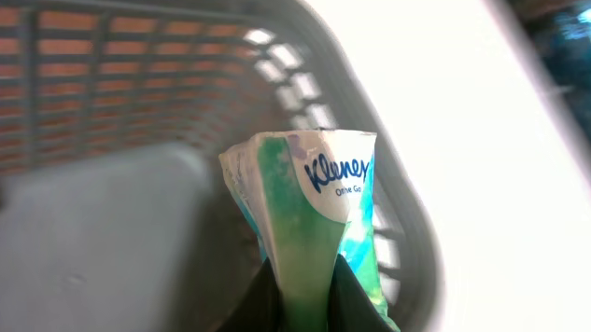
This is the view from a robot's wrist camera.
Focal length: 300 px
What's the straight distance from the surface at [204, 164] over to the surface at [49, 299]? 21.0cm
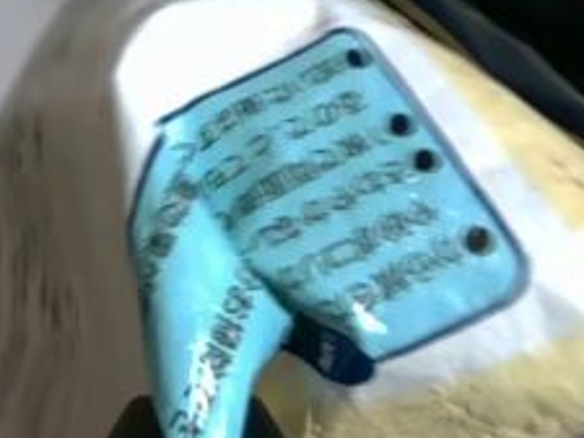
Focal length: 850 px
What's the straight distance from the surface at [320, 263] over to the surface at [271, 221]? 0.7cm
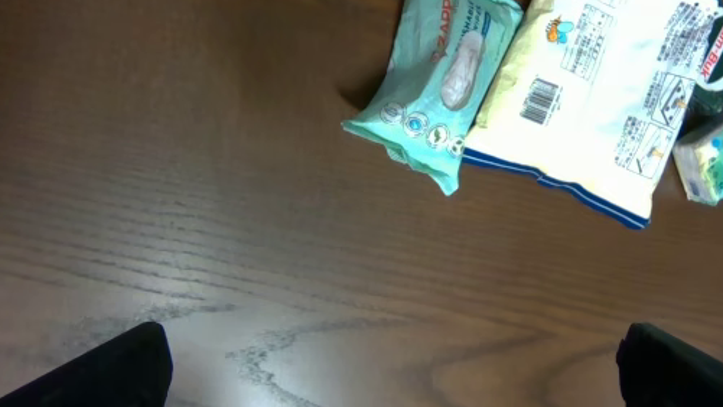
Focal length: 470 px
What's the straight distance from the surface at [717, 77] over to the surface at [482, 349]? 24.6cm
